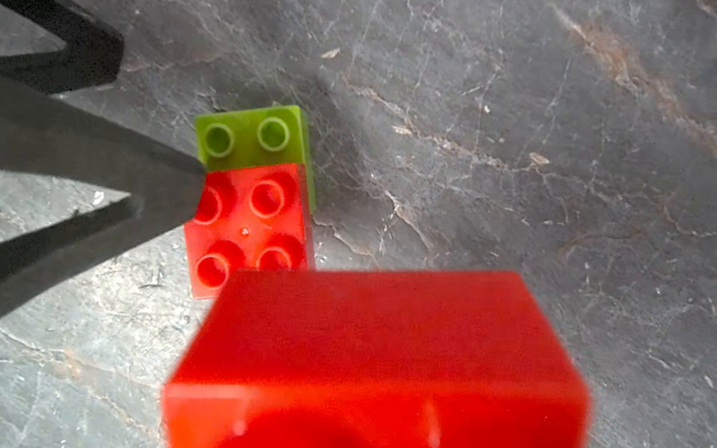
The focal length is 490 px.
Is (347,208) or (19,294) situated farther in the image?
(347,208)

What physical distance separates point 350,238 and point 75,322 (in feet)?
0.33

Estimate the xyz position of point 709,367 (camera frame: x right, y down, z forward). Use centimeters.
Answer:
(12.6, 4.8, 17.2)

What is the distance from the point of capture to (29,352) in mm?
173

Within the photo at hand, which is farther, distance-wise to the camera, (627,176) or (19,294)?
(627,176)

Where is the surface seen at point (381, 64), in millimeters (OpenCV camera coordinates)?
(8, -49, 163)

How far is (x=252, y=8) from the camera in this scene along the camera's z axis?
0.16m

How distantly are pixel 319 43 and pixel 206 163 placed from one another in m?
0.05

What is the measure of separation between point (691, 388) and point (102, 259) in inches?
7.63

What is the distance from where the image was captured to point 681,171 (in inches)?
6.50

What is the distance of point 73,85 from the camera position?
14.9 centimetres

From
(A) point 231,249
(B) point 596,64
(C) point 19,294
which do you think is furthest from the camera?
(B) point 596,64

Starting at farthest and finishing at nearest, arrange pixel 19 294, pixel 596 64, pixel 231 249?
pixel 596 64
pixel 231 249
pixel 19 294

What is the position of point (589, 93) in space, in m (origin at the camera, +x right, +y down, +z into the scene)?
(0.078, -0.041, 0.163)

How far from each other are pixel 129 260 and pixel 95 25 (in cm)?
7.1

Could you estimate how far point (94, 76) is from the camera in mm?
151

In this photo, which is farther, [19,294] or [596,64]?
[596,64]

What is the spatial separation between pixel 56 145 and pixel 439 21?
0.392 feet

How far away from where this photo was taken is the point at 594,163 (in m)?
0.17

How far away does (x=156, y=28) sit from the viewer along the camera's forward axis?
16.3 cm

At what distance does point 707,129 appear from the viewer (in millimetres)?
163

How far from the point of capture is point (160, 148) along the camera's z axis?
11.1 centimetres

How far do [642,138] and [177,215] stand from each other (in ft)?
0.49
